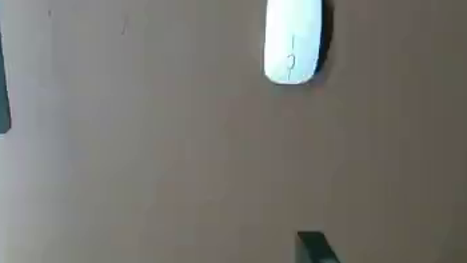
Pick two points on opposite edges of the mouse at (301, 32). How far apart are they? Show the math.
Physical size ~ 5.8 cm
Opposite edges: (266, 32), (322, 32)
Size in the image = 322 - 266 = 56 px
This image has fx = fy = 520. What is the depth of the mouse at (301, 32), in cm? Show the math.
Depth = focal length * physical size / size in the image = 520 * 5.8 / 56 = 53.9 cm
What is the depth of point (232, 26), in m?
0.565
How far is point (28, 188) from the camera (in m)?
0.609
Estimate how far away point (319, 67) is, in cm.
56.7
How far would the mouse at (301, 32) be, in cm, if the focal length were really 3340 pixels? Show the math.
Depth = focal length * physical size / size in the image = 3340 * 5.8 / 56 = 345.9 cm
